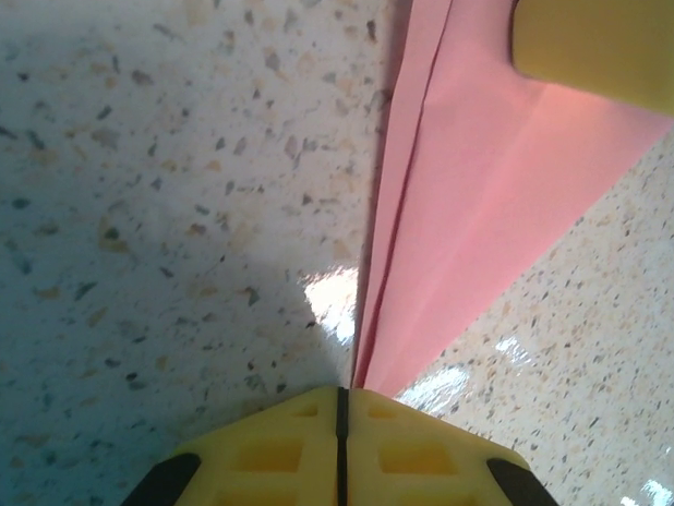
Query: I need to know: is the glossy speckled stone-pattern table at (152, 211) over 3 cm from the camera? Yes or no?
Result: Yes.
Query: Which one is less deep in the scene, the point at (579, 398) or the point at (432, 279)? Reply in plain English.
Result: Of the point at (579, 398) and the point at (432, 279), the lower depth value goes to the point at (432, 279).
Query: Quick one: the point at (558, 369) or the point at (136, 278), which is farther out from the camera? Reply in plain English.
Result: Comparing the point at (136, 278) with the point at (558, 369), the object at greater depth is the point at (558, 369).
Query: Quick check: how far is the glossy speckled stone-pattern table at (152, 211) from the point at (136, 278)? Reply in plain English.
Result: distance from the glossy speckled stone-pattern table at (152, 211) to the point at (136, 278) is roughly 1.1 cm
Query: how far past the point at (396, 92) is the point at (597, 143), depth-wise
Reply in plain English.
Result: Compared with the point at (396, 92), the point at (597, 143) is farther from the lens by 3.3 cm.
